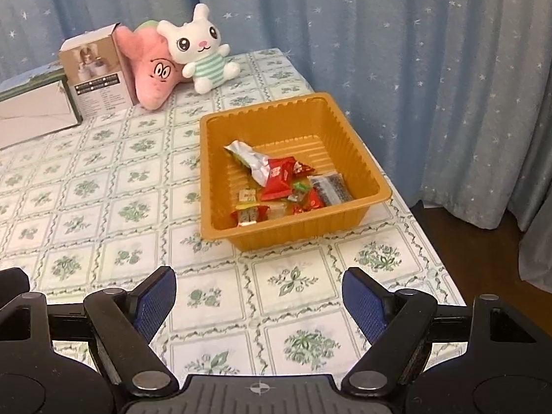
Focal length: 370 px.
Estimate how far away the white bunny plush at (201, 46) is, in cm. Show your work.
Actual size ≈ 10.9 cm
Endpoints: (175, 61), (220, 37)
Apparent size = √((220 - 175)² + (61 - 37)²) = 51 px
Depth = focal length × actual size / apparent size = 370 × 10.9 / 51 = 79.1 cm
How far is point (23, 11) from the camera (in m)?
0.90
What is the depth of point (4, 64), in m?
1.04
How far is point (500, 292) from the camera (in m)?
1.08
